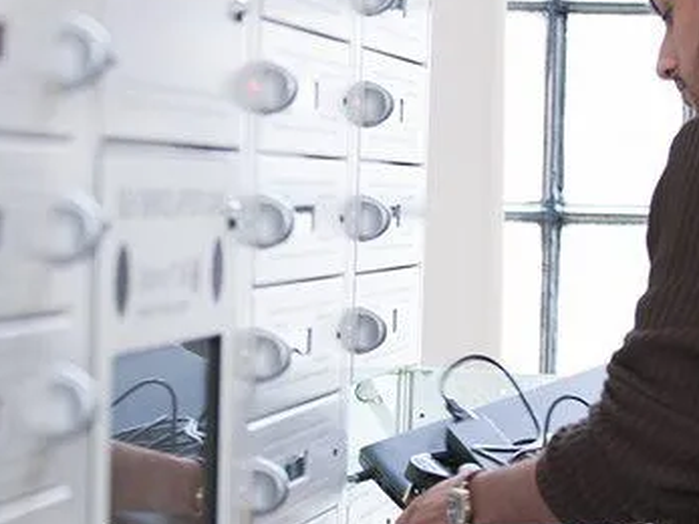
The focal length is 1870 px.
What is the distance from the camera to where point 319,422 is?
5.28 ft

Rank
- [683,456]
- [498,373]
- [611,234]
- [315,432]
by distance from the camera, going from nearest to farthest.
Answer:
[683,456]
[315,432]
[498,373]
[611,234]

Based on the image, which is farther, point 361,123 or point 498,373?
point 498,373

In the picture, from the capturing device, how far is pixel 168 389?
50.6 inches

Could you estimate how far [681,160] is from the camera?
1333mm

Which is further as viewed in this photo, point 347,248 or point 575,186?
point 575,186

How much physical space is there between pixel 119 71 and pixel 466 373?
3.42 feet

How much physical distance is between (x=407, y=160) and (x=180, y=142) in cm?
61

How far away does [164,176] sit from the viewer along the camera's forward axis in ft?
4.00

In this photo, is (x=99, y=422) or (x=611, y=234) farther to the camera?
(x=611, y=234)

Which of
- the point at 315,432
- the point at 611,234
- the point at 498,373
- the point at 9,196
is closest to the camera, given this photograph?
the point at 9,196

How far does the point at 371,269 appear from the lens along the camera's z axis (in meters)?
1.74

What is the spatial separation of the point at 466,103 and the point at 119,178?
52.4 inches

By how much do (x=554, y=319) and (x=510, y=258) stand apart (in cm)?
11

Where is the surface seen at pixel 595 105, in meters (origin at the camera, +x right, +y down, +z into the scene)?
(0.34, -0.22, 2.60)

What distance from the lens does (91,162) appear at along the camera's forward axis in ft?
3.63

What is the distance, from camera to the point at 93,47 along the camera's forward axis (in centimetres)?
104

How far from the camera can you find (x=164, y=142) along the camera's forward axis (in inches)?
47.8

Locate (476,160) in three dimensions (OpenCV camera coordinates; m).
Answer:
(0.17, -0.13, 2.44)

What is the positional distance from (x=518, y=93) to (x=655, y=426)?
1346 mm

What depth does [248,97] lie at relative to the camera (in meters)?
1.36

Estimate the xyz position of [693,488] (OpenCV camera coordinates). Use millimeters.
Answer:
(240, 158, 1304)

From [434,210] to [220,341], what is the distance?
1.11m
